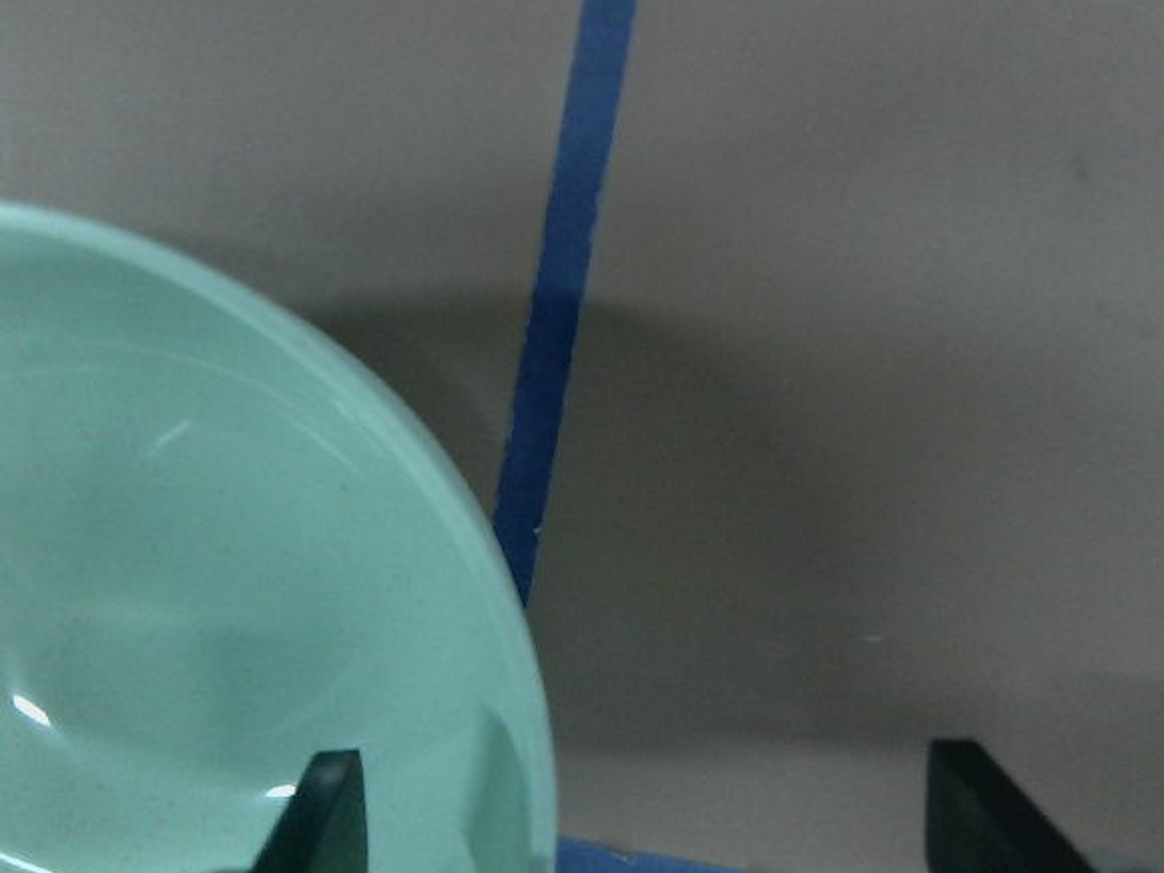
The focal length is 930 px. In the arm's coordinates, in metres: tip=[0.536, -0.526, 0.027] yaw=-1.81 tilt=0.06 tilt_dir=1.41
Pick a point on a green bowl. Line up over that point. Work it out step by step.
Green bowl: pixel (211, 568)
Where the gripper would land: (638, 702)
Offset right in the image ≈ -0.082 m
Offset up in the image ≈ 0.029 m
Image right, in the arm's axes = (cos(yaw), sin(yaw)) = (cos(-1.81), sin(-1.81)) = (-0.237, -0.972)
Image up, in the arm's axes = (-sin(yaw), cos(yaw)) = (0.972, -0.237)
Move = offset right × image right + offset up × image up = -0.082 × (-0.237, -0.972) + 0.029 × (0.972, -0.237) = (0.048, 0.073) m
Target = tip + move = (0.536, -0.526) + (0.048, 0.073) = (0.584, -0.453) m
Length of the move = √(0.048² + 0.073²) = 0.087 m
Lined up before moving (within 0.02 m)? 0.087 ≥ 0.02, so no
